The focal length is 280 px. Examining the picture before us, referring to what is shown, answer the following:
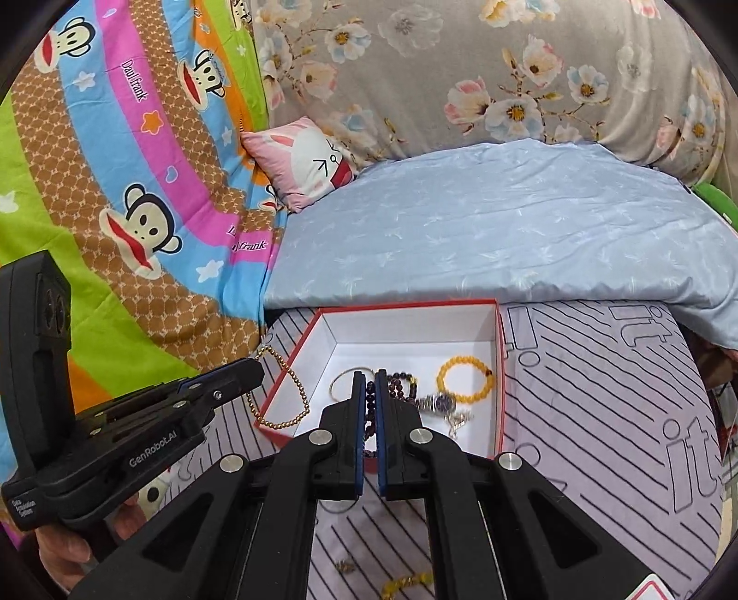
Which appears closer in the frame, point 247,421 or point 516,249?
point 247,421

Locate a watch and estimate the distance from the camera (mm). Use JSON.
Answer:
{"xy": [437, 403], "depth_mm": 273}

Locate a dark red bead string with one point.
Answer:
(370, 406)

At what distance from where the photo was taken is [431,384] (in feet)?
1.02

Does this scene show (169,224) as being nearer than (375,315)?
No

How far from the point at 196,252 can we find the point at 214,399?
53.5 centimetres

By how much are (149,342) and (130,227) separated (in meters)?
0.23

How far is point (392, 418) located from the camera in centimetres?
8.9

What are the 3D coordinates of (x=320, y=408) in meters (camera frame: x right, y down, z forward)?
(-0.061, 0.118, 0.332)

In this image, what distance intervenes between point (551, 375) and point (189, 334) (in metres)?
0.56

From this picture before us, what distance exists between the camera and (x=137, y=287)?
368 millimetres

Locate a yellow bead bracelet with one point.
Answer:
[466, 379]

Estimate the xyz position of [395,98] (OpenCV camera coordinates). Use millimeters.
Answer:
(90, -767, 824)

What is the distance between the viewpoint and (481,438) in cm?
24.3

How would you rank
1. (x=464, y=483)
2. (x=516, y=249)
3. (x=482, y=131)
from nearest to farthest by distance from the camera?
(x=464, y=483) → (x=516, y=249) → (x=482, y=131)

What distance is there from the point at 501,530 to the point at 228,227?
2.386 feet

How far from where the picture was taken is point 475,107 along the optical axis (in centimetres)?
77.6

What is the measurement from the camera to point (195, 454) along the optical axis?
31.0 cm

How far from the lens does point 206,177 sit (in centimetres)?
60.3

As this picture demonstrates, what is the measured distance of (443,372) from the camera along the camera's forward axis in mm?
315
